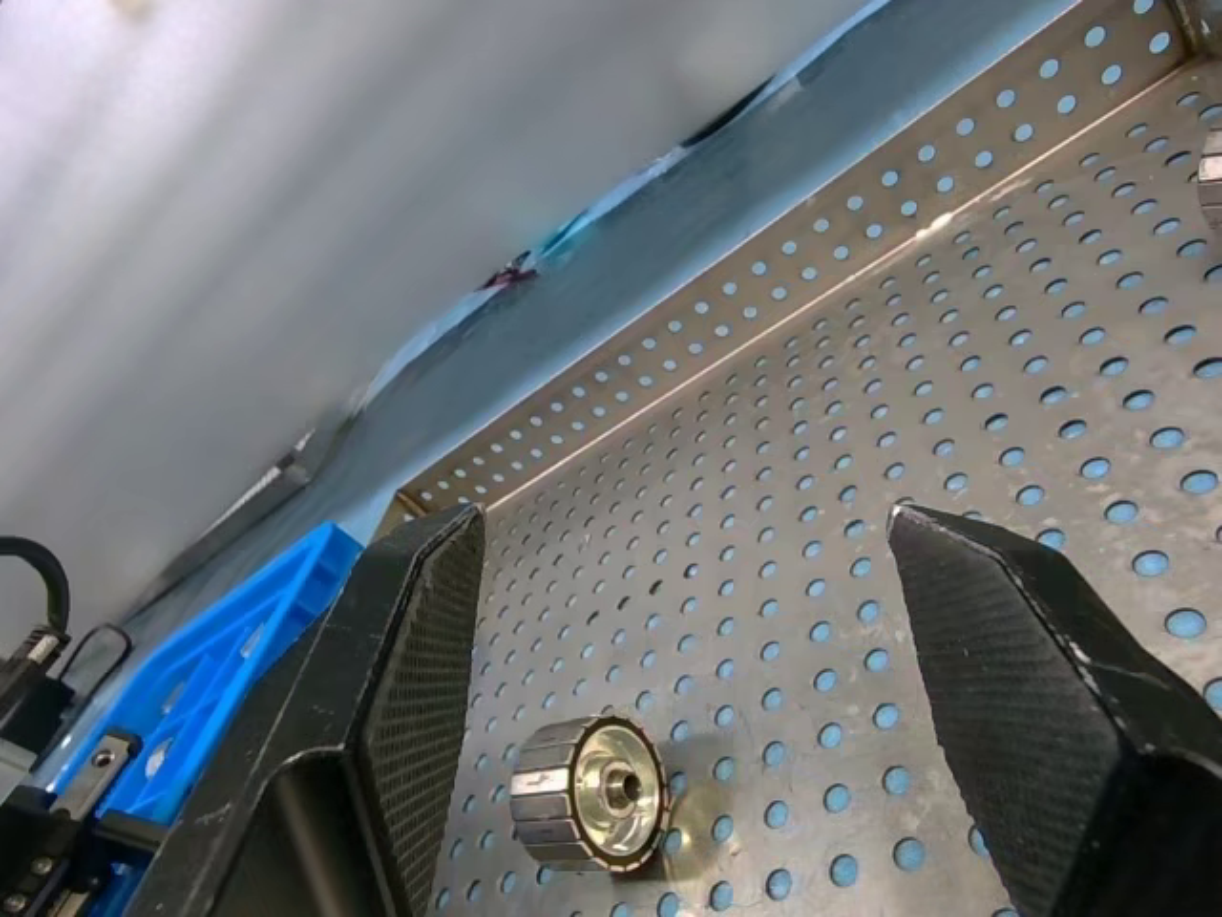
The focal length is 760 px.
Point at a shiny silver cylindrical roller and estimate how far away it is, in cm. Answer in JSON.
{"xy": [587, 791], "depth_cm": 17.9}
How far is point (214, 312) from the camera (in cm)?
82.6
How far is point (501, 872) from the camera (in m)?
0.220
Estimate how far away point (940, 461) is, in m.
0.209
